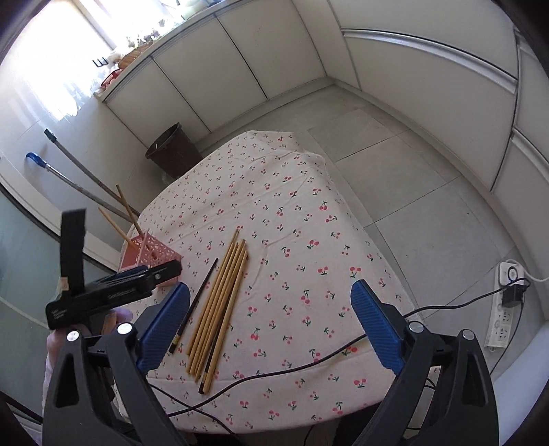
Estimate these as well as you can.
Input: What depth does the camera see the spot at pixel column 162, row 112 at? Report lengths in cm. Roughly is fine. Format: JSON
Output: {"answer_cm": 100}
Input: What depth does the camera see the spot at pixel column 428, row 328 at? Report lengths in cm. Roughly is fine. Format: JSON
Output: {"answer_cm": 34}
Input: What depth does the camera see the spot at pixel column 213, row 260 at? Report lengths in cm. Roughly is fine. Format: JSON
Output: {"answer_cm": 37}
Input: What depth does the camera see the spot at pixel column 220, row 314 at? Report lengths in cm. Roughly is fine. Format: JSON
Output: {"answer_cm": 30}
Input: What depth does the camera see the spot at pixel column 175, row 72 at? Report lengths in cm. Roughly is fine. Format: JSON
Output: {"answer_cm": 83}
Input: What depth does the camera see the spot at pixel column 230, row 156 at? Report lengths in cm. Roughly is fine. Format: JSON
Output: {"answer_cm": 53}
